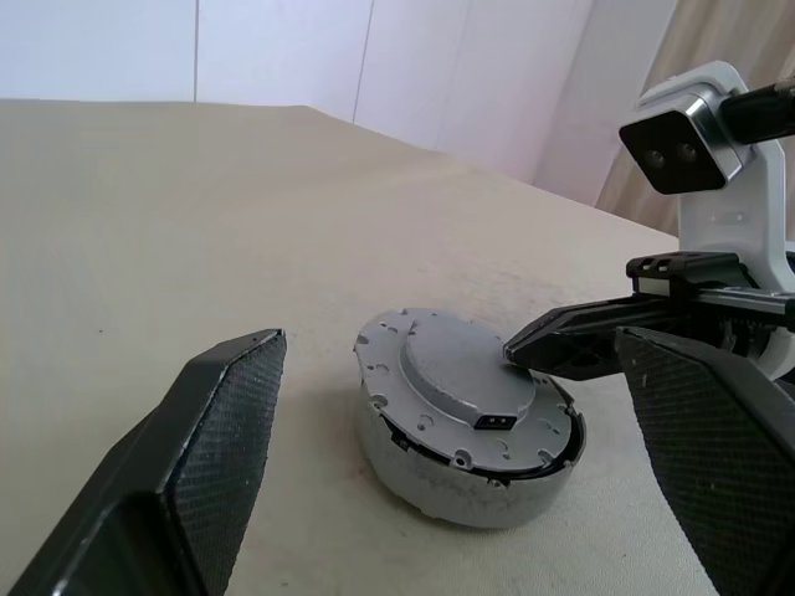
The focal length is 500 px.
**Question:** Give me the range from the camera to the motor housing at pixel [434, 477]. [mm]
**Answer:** roughly 151 mm

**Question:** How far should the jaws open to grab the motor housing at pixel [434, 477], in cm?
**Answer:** roughly 9.1 cm

